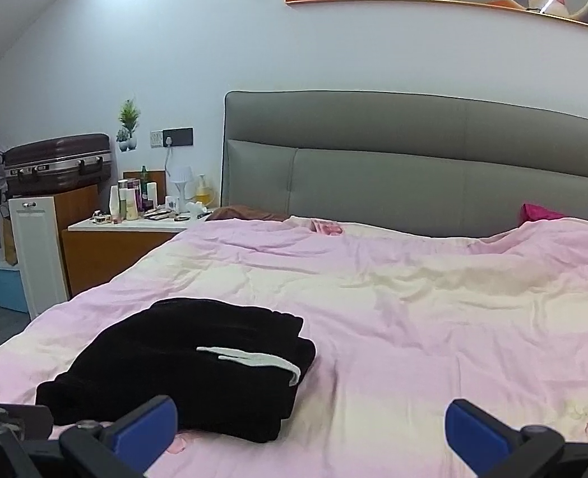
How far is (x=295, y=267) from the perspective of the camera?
1043 millimetres

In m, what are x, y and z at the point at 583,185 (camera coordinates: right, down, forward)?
(1.039, -0.233, 1.249)

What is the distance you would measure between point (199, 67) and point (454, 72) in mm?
1127

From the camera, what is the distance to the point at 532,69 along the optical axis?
136.9 centimetres

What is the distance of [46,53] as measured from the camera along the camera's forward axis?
2075mm

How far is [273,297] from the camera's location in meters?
0.869

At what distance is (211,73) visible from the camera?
181.6 cm

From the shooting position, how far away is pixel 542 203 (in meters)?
1.282

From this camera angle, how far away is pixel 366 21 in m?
1.552

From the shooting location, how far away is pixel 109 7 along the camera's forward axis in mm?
1891

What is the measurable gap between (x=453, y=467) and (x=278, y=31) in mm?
1760

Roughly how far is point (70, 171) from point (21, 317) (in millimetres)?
997

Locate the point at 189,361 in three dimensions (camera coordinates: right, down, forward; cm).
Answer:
(-14.2, 16.0, 53.2)

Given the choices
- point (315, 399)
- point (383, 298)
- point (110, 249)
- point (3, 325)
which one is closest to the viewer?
point (315, 399)

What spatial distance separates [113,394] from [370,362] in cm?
37.7

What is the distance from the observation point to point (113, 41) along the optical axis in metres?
1.931

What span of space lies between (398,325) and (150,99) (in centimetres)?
175.0

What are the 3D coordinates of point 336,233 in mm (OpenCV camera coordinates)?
(132, -18, 1322)

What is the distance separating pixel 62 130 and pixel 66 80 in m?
0.301

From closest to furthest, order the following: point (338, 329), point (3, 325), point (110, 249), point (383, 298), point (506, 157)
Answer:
point (338, 329)
point (383, 298)
point (506, 157)
point (110, 249)
point (3, 325)

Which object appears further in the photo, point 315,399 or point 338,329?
point 338,329

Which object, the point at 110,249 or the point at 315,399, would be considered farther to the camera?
the point at 110,249
